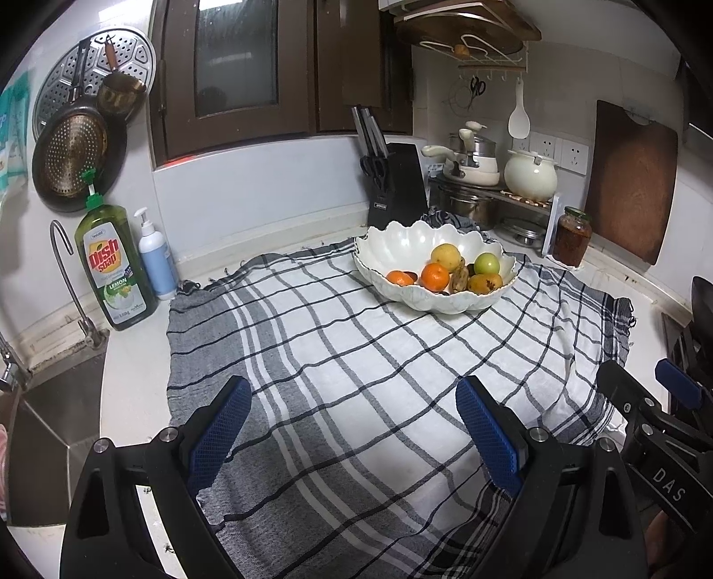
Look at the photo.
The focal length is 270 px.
farther of the yellow round fruit at (446, 256) and the white scalloped bowl at (400, 249): The white scalloped bowl.
camera proximity the checked cloth at (339, 356) vs the pump bottle at (153, 258): The checked cloth.
farther target (the counter at (133, 351), pixel (482, 161)): Pixel (482, 161).
the green fruit at (487, 263)/pixel (280, 167) closer to camera: The green fruit at (487, 263).
viewer distance to pixel (357, 153): 64 centimetres.
nearer of pixel (448, 281) and pixel (523, 276): Pixel (448, 281).
farther item, pixel (160, 216) vs pixel (569, 324): Pixel (160, 216).
direct distance the white scalloped bowl at (400, 249)–the pump bottle at (153, 258): 49 centimetres.
